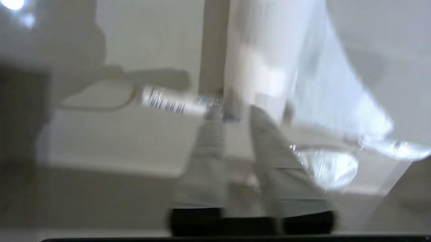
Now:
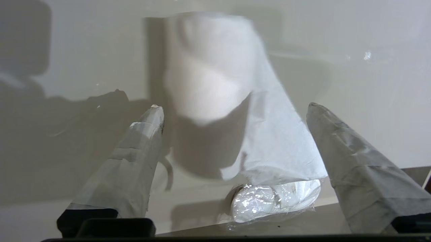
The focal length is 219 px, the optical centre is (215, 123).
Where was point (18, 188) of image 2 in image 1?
[86, 102]
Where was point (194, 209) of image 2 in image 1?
[228, 160]
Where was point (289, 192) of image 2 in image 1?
[324, 167]
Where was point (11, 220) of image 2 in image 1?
[78, 129]
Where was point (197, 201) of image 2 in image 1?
[232, 153]
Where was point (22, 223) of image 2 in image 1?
[85, 134]
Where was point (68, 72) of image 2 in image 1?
out of view
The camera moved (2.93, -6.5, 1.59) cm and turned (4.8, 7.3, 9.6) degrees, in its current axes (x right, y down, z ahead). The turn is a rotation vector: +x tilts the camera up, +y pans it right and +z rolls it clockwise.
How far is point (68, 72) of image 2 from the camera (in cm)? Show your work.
Same point in image 1: out of view, so can't triangulate
Depth ≈ 29.3 cm
